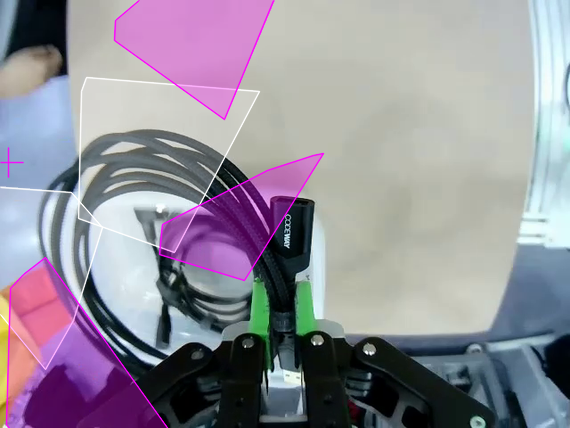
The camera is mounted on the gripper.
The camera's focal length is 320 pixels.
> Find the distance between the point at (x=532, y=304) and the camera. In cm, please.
Along the camera's viewing axis, the point at (x=532, y=304) is 127.7 centimeters out.
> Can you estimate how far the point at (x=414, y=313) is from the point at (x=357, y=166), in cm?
The point at (x=357, y=166) and the point at (x=414, y=313) are 21.2 centimeters apart.
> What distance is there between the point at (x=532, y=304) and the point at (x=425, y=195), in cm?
The actual distance between the point at (x=532, y=304) and the point at (x=425, y=195) is close to 154.0 centimeters.
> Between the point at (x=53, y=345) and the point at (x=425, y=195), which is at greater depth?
Of the point at (x=53, y=345) and the point at (x=425, y=195), the more remote from the camera is the point at (x=53, y=345).
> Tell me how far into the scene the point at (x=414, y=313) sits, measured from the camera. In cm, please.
The depth of the point at (x=414, y=313) is 39.3 centimeters.
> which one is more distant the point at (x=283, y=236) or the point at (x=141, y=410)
As for the point at (x=283, y=236) and the point at (x=141, y=410), the farther away is the point at (x=283, y=236).
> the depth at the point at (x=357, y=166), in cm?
Measured from the camera, the point at (x=357, y=166) is 33.9 centimeters away.
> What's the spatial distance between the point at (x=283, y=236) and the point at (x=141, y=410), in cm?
Straight-line distance, the point at (x=283, y=236) to the point at (x=141, y=410): 8.8 centimeters.
